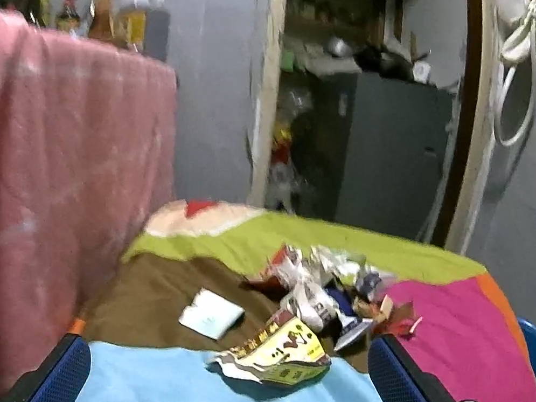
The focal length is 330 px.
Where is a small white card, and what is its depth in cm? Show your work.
Location: (210, 316)
Edge pixels: (190, 305), (231, 326)
Size in pixels = sqrt((231 - 190)^2 + (326 - 305)^2) = 46 px
Actual size ≈ 3.6 cm
Distance = focal length * actual size / size in pixels = 330 * 3.6 / 46 = 25.8 cm
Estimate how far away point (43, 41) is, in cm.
17.8
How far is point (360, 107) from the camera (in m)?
1.090
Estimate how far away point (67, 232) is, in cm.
28.2
